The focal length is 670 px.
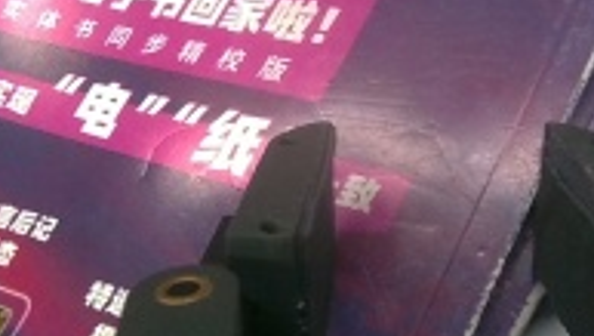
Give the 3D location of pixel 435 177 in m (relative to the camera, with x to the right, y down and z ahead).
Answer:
(0.024, 0.002, 0.114)

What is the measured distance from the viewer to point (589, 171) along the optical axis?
0.255ft

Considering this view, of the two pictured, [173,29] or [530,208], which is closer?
[530,208]

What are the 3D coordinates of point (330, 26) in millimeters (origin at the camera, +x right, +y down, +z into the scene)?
(7, -27, 128)

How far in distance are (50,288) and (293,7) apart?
6.9 cm

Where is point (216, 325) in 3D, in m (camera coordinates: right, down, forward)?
(-0.007, 0.015, 0.065)

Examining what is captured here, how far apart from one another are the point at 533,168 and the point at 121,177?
76mm

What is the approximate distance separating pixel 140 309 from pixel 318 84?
0.217ft

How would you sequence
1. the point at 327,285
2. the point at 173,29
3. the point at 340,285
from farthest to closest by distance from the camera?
the point at 173,29 → the point at 340,285 → the point at 327,285

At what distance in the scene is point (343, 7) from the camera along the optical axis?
0.420ft

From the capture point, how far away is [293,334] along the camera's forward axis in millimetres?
75

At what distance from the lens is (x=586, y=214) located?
0.074 m

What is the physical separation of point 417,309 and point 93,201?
0.211 ft

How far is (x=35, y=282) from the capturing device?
0.131 metres

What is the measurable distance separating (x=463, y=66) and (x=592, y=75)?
0.075 feet

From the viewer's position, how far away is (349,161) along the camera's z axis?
0.384 ft

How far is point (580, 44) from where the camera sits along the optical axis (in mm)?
113

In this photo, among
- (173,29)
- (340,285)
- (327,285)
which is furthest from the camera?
(173,29)

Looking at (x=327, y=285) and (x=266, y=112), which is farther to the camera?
(x=266, y=112)

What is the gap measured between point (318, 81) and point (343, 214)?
2.8 cm

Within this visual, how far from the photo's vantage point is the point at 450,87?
0.385ft

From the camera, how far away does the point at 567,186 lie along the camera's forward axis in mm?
80

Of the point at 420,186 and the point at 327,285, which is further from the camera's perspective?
the point at 420,186
